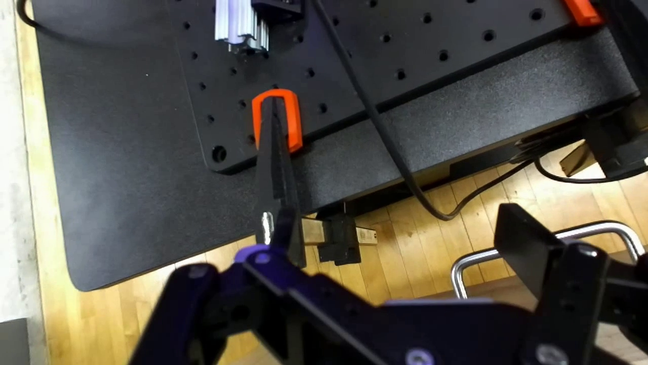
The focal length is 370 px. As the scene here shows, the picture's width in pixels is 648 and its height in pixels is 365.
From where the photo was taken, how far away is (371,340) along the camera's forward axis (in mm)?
75

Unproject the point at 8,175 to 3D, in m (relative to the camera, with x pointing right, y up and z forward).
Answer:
(-1.278, 0.027, 1.497)

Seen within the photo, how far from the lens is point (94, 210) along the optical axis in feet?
0.955

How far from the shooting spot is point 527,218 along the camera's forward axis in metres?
0.140

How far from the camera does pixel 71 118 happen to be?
0.323m

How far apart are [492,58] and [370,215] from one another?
0.830 metres

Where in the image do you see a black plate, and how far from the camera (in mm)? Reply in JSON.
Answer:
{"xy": [420, 50], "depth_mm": 213}

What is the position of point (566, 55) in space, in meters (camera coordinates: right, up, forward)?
(0.130, 0.069, 0.202)

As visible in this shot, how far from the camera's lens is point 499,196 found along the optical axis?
922mm

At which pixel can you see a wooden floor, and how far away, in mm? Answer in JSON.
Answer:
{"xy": [390, 258], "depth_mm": 981}

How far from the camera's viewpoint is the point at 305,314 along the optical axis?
3.52 inches

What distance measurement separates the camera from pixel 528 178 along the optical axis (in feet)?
2.984

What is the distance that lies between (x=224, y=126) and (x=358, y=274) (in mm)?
818

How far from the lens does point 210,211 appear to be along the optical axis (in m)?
0.254

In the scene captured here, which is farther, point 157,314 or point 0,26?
point 0,26

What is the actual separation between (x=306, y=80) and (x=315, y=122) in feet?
0.093

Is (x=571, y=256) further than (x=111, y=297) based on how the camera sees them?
No

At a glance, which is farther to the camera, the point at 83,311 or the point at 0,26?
the point at 0,26

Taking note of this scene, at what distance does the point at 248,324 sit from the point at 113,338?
1416 mm
